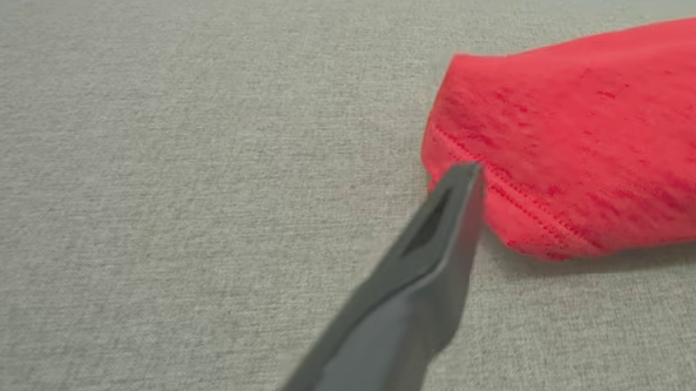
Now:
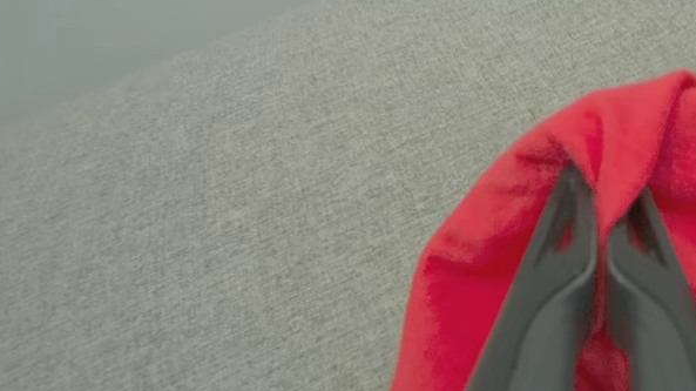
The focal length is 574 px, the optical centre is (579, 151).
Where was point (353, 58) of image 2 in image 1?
[504, 20]
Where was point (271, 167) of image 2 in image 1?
[442, 49]
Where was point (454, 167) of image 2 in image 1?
hidden
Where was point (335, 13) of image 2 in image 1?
out of view
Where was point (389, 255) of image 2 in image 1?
hidden
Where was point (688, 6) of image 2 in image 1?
out of view
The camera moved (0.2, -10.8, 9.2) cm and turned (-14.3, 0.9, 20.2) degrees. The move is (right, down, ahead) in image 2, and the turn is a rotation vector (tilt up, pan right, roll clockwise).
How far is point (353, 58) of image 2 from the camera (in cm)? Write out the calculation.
Same point in image 1: (504, 20)
Lens distortion: small
Without the rotation = (504, 20) rotated by (14.3, -0.9, -20.2) degrees = (417, -100)
Parallax in y = -100 − 58 = -158 px
Pixels from centre = -100 − 151 = -251 px
Depth = (focal length × move down − pixels from centre × move ahead) ÷ parallax = (574 × (-10.8) − (-251) × 9.2) ÷ (-158) = (-6199.2 − (-2309.2)) ÷ (-158) = -3890 ÷ (-158) = 24.6 cm
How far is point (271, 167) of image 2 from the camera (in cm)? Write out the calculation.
Same point in image 1: (442, 49)
Lens distortion: small
Without the rotation = (442, 49) rotated by (14.3, -0.9, -20.2) degrees = (368, -45)
Parallax in y = -45 − 167 = -212 px
Pixels from centre = -45 − 151 = -196 px
Depth = (focal length × move down − pixels from centre × move ahead) ÷ parallax = (574 × (-10.8) − (-196) × 9.2) ÷ (-212) = (-6199.2 − (-1803.2)) ÷ (-212) = -4396 ÷ (-212) = 20.7 cm
